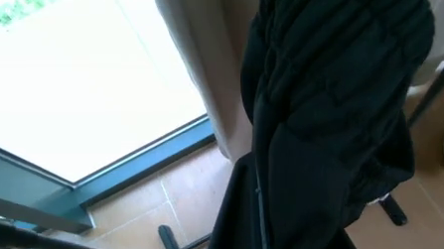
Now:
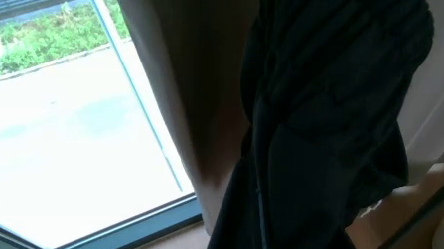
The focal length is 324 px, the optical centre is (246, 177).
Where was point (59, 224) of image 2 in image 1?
[79, 154]
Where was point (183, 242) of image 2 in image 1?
[198, 164]
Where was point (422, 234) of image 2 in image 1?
[434, 135]
